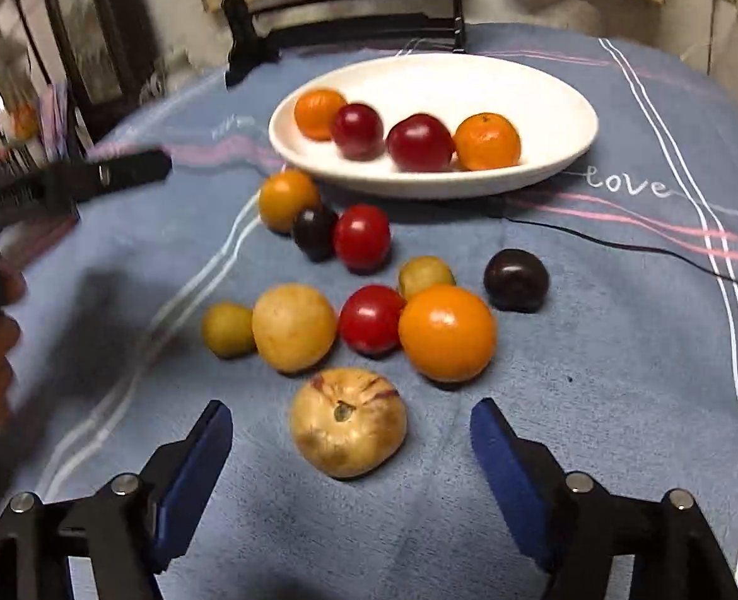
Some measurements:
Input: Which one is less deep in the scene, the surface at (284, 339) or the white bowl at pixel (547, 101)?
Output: surface at (284, 339)
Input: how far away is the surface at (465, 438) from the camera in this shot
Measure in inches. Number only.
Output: 5.4
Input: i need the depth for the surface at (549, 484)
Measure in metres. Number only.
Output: 0.070
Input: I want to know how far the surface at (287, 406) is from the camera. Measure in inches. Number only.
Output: 6.2
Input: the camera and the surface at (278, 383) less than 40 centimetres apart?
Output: Yes
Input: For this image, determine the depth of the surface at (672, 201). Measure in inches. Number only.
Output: 7.8
